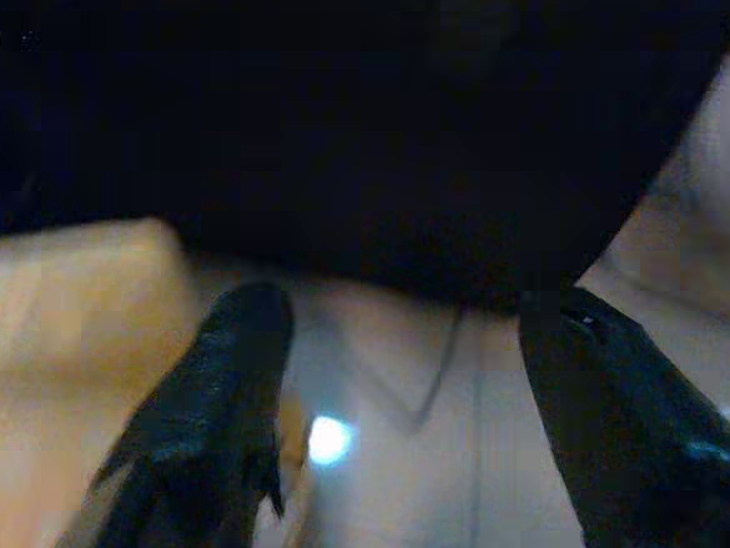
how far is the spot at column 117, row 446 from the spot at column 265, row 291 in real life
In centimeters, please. 3.6
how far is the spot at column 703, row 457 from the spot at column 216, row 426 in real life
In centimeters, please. 5.6
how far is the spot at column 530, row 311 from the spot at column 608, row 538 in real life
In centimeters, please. 4.0
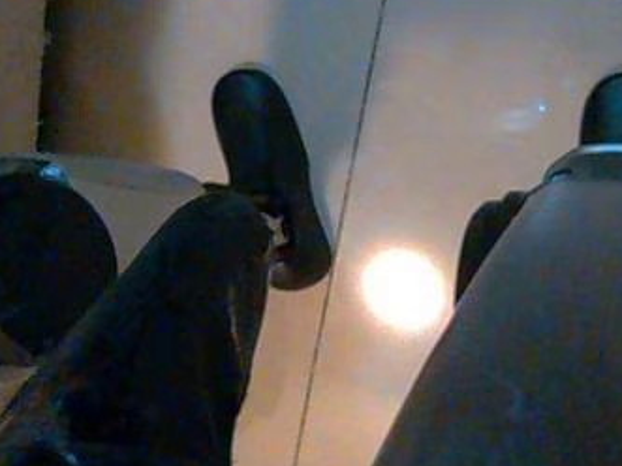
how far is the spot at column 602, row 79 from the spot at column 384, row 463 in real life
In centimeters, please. 48.1
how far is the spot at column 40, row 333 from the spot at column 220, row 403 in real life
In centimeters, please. 25.5
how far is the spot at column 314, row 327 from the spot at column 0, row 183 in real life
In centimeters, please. 39.9
